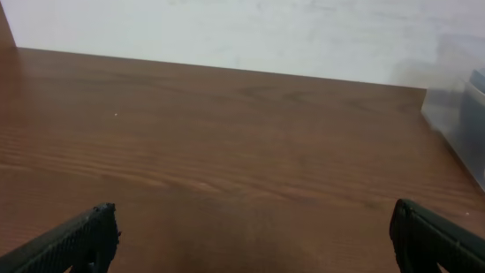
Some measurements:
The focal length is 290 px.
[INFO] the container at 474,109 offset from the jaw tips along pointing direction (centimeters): 27.5
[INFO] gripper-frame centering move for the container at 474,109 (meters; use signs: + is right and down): [0.304, 0.090]
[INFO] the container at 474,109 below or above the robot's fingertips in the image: above
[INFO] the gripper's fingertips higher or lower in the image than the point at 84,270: higher
